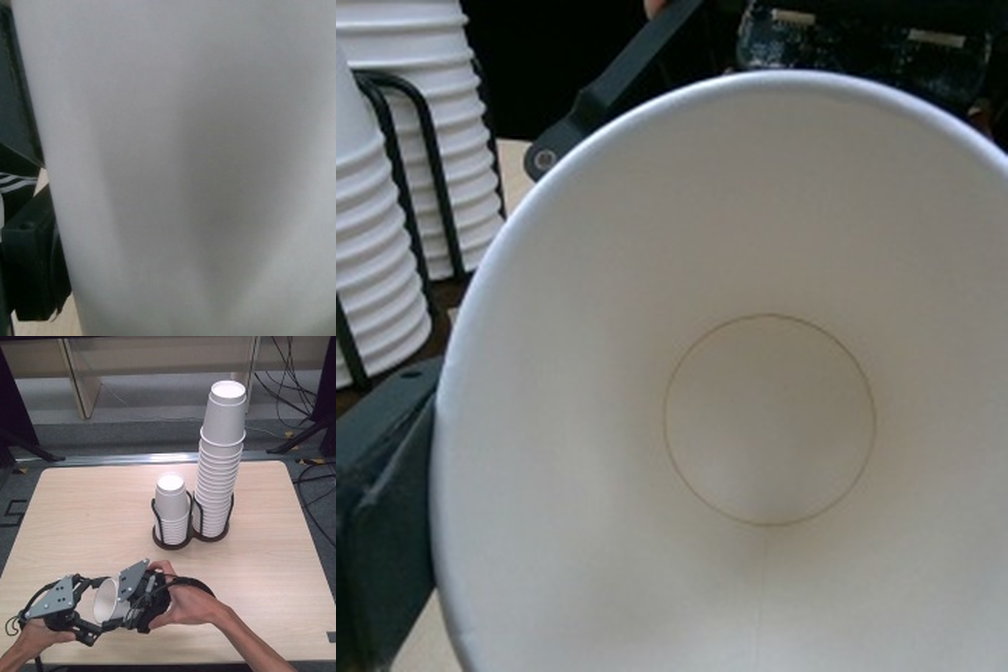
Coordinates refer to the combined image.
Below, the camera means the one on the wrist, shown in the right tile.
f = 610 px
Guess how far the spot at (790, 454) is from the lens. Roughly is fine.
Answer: 5 in.
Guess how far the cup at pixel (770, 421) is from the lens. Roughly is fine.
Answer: 5 in.
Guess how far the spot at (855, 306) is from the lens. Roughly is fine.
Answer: 4 in.
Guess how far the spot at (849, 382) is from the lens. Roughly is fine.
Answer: 5 in.
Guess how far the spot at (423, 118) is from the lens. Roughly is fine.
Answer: 11 in.
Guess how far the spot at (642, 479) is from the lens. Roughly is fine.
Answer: 5 in.
